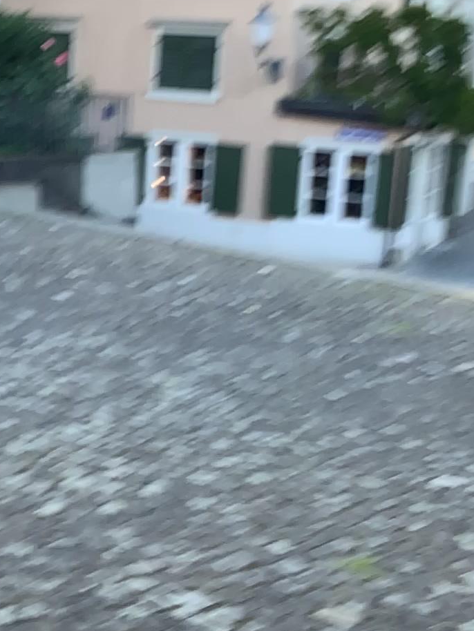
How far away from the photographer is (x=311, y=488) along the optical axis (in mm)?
4097

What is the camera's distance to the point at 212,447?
4440mm

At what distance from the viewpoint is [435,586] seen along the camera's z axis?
11.0 feet

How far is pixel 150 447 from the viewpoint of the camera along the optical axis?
4.34 meters

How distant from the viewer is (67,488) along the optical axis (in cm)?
376

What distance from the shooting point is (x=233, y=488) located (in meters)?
3.99

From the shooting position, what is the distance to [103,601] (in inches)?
116

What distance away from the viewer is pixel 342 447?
4.67 m
